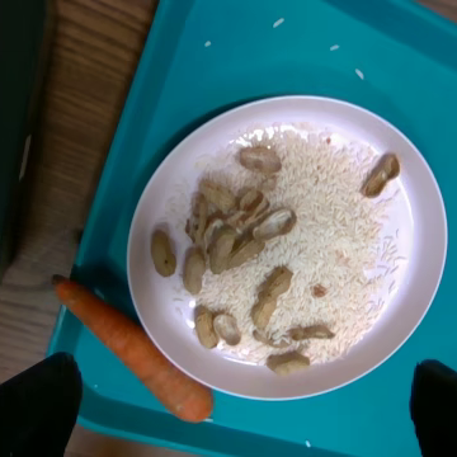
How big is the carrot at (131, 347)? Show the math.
Real span ~ 12.3 cm
Endpoints: (53, 277), (207, 416)
Span in pixels = sqrt((207 - 53)**2 + (416 - 277)**2) = 207 px
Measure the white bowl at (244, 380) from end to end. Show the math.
Real span ~ 18.4 cm
Endpoints: (128, 248), (446, 248)
Span in pixels = 446 - 128 = 318 px
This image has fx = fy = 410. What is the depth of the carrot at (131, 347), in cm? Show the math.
Depth = focal length * real span / span in pixels = 410 * 12.3 / 207 = 24.4 cm
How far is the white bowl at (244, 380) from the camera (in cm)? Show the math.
Depth = focal length * real span / span in pixels = 410 * 18.4 / 318 = 23.7 cm
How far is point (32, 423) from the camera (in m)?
0.07
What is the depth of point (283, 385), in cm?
26.7
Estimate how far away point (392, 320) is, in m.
0.27
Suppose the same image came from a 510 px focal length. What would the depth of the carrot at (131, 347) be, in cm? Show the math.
Depth = focal length * real span / span in pixels = 510 * 12.3 / 207 = 30.3 cm
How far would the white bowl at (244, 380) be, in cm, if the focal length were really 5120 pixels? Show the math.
Depth = focal length * real span / span in pixels = 5120 * 18.4 / 318 = 296.3 cm
